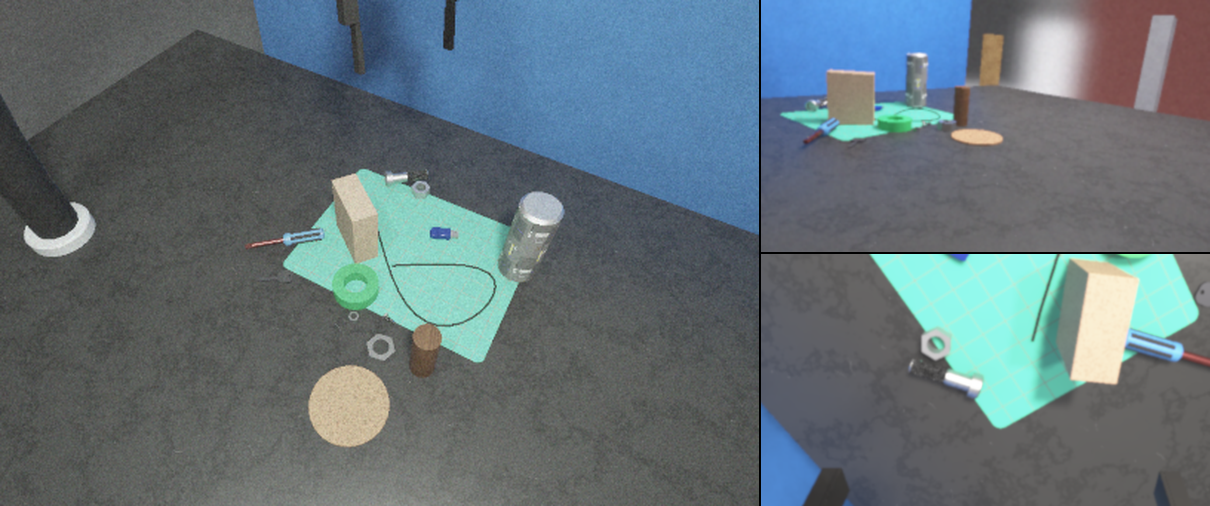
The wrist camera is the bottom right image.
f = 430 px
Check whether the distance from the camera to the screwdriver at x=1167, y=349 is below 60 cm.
yes
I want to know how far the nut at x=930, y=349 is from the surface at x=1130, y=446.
They're about 23.2 cm apart.
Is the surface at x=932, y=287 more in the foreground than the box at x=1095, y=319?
no
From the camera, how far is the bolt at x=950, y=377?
Around 40.2 cm.
